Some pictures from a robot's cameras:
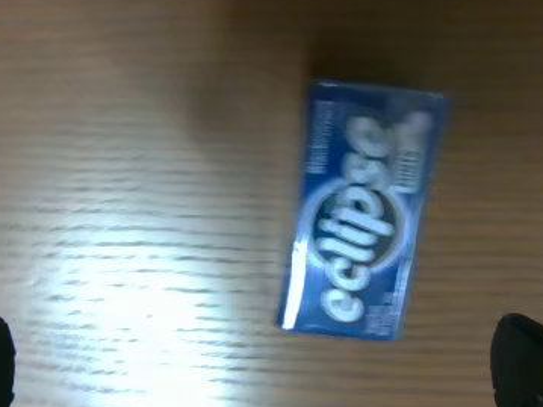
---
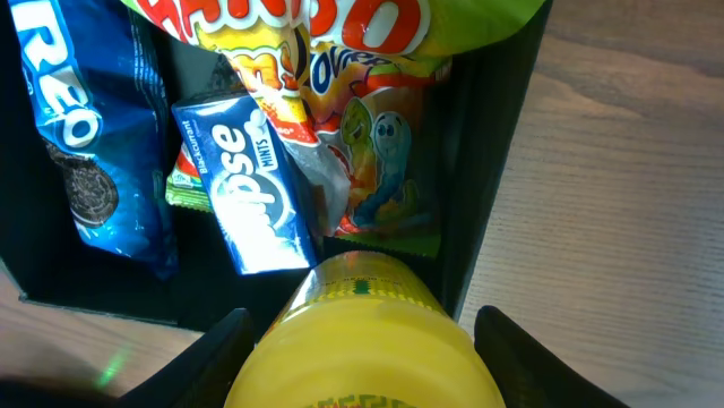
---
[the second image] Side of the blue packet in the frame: left.
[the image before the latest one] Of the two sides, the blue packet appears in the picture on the right.
